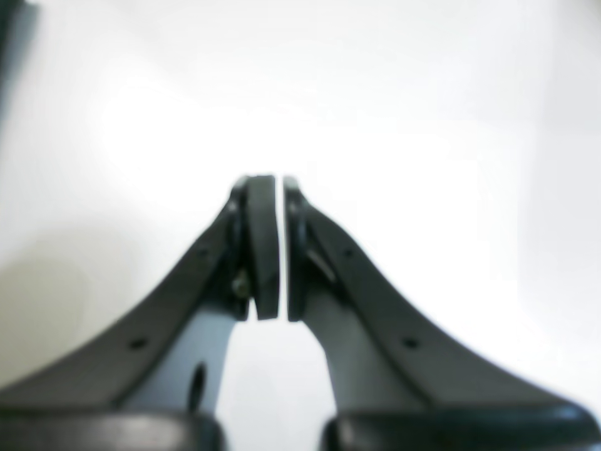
Q1. how far is the spot at pixel (265, 108) from the spot at pixel (541, 129) in real life
A1. 200 mm

Q2. depth of the spot at pixel (273, 366)
A2. 169 mm

Q3. Depth reading at the spot at pixel (541, 129)?
A3. 259 mm

Q4. Looking at this photo, what's the depth of the spot at pixel (371, 175)?
A4. 219 mm

Q5. How far is the spot at pixel (265, 108) from where the picture was taken?
A5. 225 mm

Q6. Which is closer to where the photo was taken from, the spot at pixel (336, 259) or the spot at pixel (381, 51)?
A6. The spot at pixel (336, 259)

Q7. Estimate the camera's range to the spot at pixel (2, 172).
A7. 179 mm

